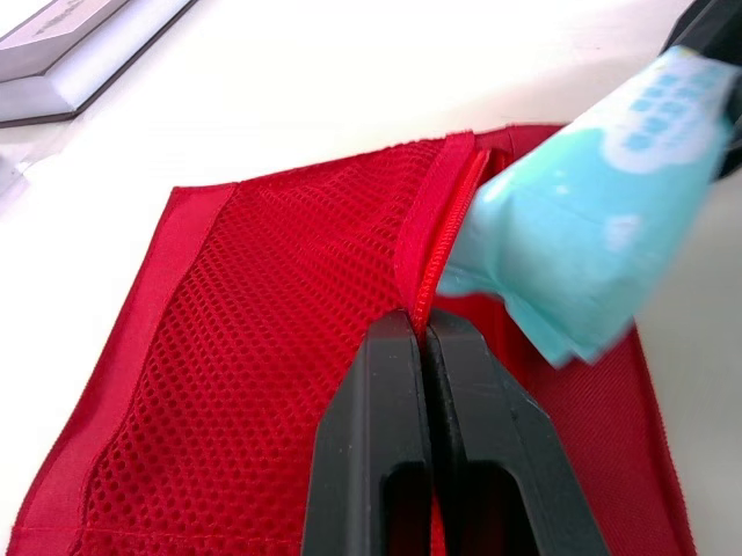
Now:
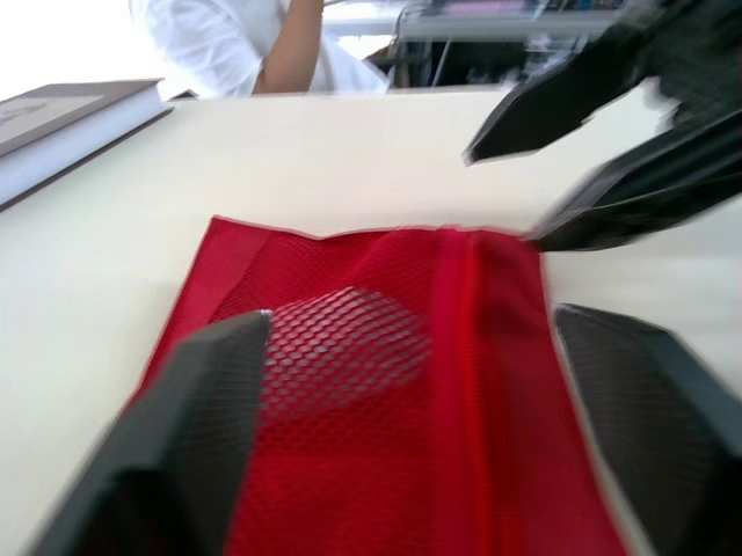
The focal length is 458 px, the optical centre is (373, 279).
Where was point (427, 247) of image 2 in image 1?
moved
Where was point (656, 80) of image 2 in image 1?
out of view
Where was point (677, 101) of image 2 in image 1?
out of view
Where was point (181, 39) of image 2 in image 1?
out of view
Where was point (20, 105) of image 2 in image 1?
out of view
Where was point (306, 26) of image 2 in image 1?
out of view
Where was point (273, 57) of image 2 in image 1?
out of view
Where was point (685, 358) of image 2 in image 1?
on the gripper
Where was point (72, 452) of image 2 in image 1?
hidden
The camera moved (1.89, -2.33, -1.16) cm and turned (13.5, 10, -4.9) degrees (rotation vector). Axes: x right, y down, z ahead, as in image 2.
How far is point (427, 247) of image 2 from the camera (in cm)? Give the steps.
In image 1: it moved, so can't triangulate
Depth by eye ≈ 19.6 cm
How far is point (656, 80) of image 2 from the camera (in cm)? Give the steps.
In image 1: out of view, so can't triangulate
Depth by eye ≈ 15.4 cm
